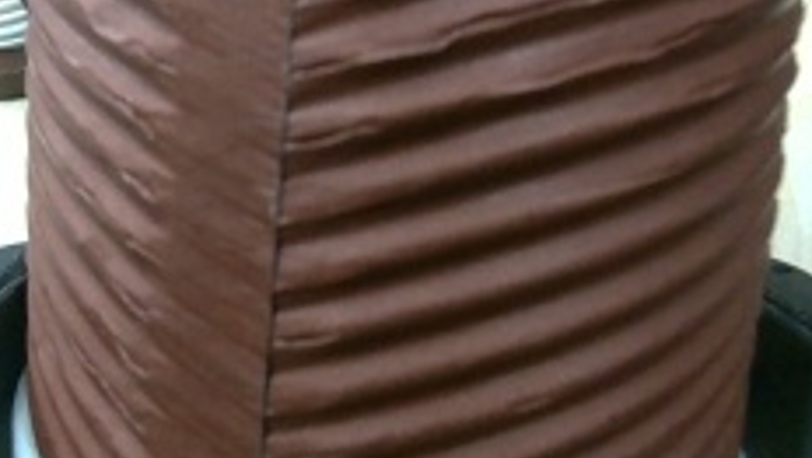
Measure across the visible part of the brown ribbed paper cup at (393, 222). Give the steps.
True size ≈ 6.0 cm
Edge pixels: (33, 222), (768, 222)
Apparent size = 768 - 33 = 735 px
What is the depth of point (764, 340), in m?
0.08
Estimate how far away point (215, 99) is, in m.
0.05
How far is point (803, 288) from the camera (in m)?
0.08
